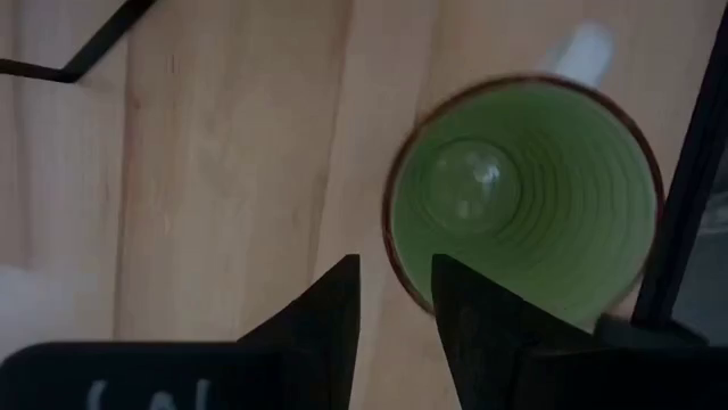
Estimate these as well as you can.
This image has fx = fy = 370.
[request] If the image centre were the origin and the x-axis pointed left, would the handle at column 585, row 55's x value be negative or positive?
[reply] negative
[request] Is the handle at column 585, row 55's pixel x-coordinate greater than half the image width?
[reply] yes
